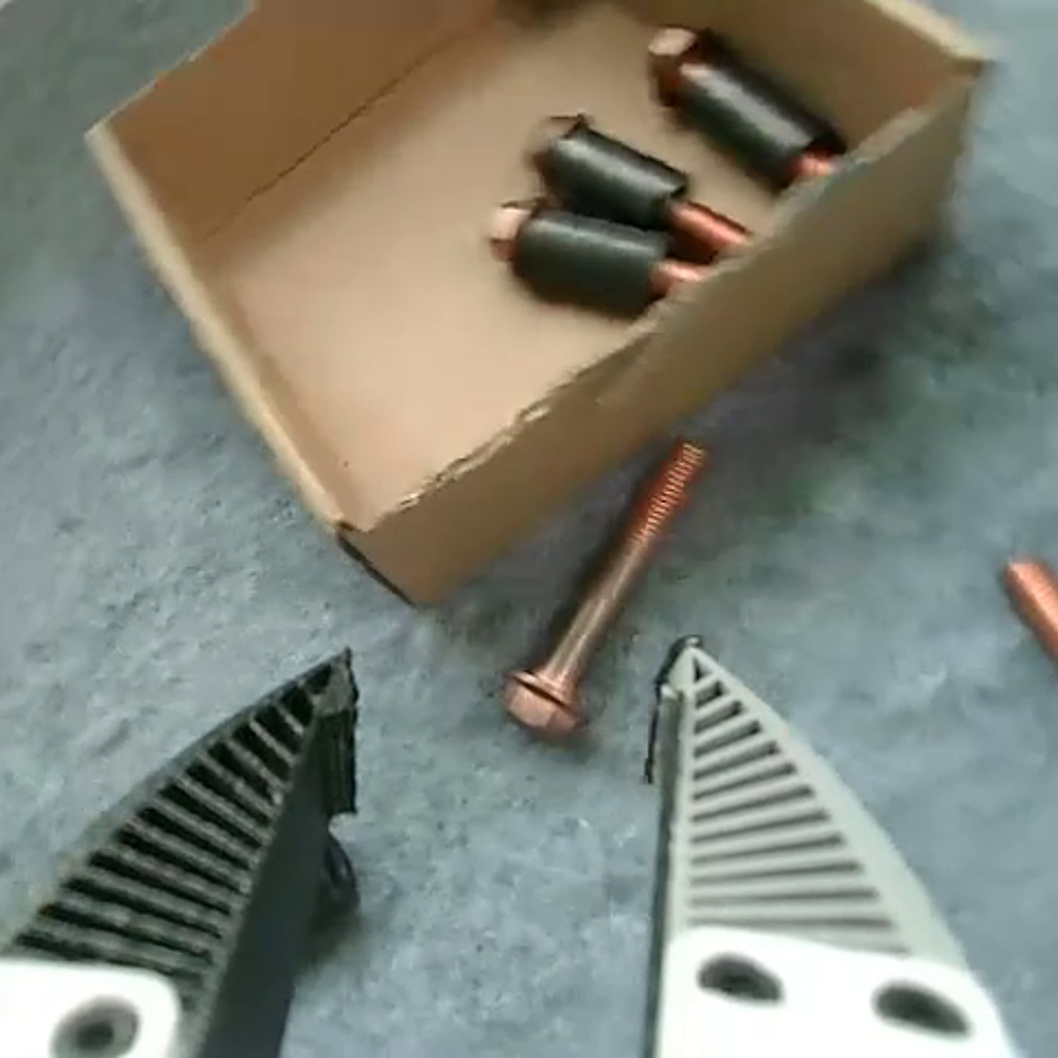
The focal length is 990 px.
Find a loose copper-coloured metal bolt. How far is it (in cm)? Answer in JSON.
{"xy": [605, 578], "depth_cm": 21.6}
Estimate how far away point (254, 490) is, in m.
0.27
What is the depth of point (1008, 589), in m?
0.19
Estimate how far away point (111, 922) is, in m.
0.09
